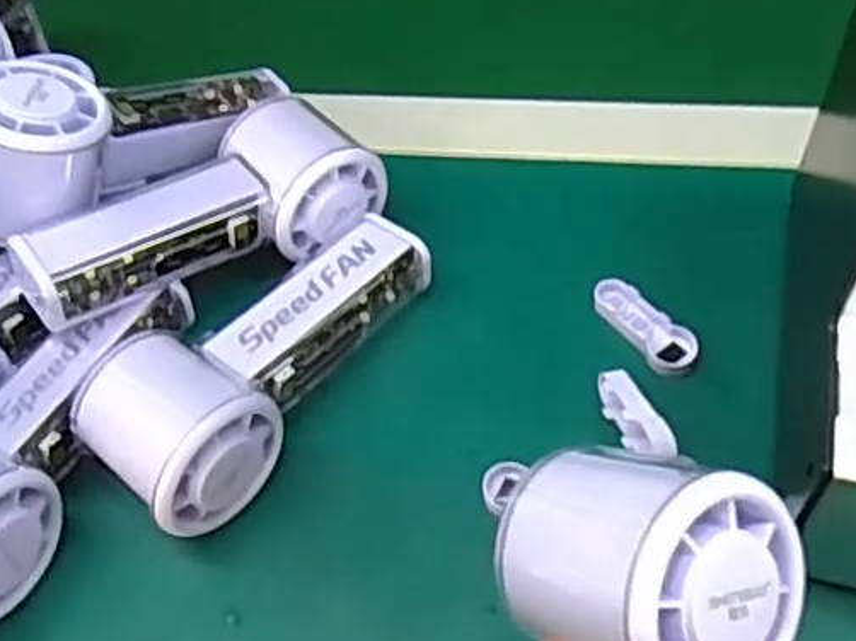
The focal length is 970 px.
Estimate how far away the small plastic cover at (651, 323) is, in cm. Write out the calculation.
Opposite edges: (596, 283), (691, 367)
True size ≈ 5.3 cm
Apparent size = √((691 − 596)² + (367 − 283)²) = 127 px
Depth = focal length × true size / apparent size = 970 × 5.3 / 127 = 40.5 cm
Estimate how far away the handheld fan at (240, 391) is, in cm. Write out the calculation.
Opposite edges: (387, 219), (123, 482)
True size ≈ 14.6 cm
Apparent size = √((387 − 123)² + (482 − 219)²) = 373 px
Depth = focal length × true size / apparent size = 970 × 14.6 / 373 = 38.0 cm
